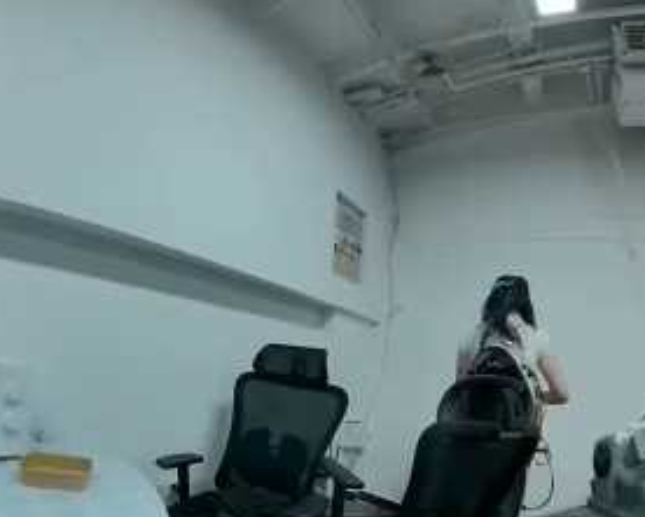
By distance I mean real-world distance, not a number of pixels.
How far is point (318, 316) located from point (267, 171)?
1.06 meters

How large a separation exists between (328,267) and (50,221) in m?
1.63

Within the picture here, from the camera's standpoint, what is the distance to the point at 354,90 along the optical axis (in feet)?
9.14

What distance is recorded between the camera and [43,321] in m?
0.93

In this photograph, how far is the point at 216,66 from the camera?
1.67 m

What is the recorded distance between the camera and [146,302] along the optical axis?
4.325 feet

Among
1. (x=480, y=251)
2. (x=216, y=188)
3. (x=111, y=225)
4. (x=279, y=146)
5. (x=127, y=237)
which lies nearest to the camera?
(x=111, y=225)

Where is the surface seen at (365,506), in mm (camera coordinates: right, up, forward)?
(481, -1894, 2477)

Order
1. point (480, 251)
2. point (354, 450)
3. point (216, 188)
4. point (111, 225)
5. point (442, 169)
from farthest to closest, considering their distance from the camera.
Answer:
1. point (442, 169)
2. point (480, 251)
3. point (354, 450)
4. point (216, 188)
5. point (111, 225)

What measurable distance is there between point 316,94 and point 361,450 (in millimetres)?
2625

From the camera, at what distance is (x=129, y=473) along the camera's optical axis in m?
0.68

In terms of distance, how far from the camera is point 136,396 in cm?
121.0

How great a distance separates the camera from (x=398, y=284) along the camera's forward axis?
3066mm

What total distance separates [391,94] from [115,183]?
2220 mm

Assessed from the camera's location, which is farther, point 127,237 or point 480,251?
point 480,251

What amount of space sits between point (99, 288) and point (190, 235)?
430mm

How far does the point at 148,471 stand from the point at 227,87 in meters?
1.87

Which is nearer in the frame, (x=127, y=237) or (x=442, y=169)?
(x=127, y=237)

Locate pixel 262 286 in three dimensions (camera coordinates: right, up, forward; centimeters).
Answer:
(-32.2, -15.0, 197.5)

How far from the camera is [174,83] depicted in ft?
4.68

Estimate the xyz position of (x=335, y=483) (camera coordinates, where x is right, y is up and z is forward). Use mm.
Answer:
(94, -758, 1105)

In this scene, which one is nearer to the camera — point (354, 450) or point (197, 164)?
point (197, 164)

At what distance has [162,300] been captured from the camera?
1392mm
